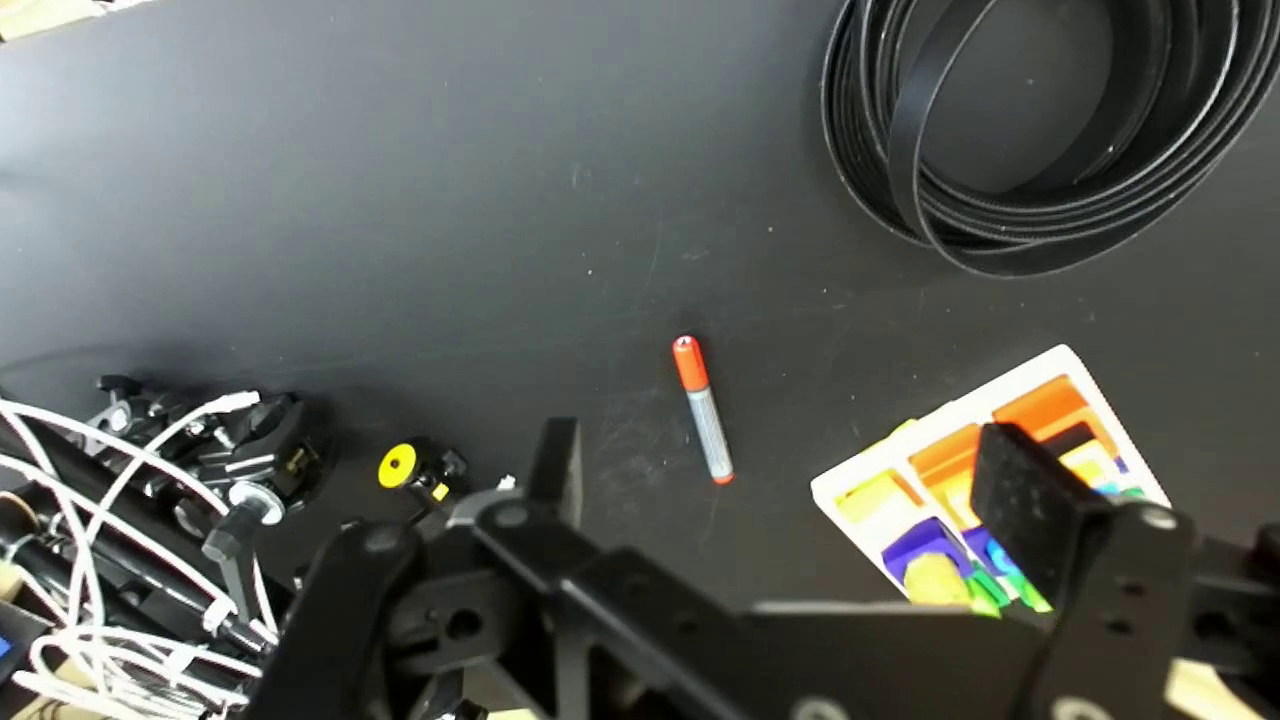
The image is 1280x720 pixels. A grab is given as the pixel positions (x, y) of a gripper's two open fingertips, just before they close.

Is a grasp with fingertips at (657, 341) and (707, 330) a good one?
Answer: No

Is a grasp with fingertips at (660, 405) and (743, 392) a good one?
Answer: Yes

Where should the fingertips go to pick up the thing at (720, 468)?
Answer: [[681, 414], [729, 403]]

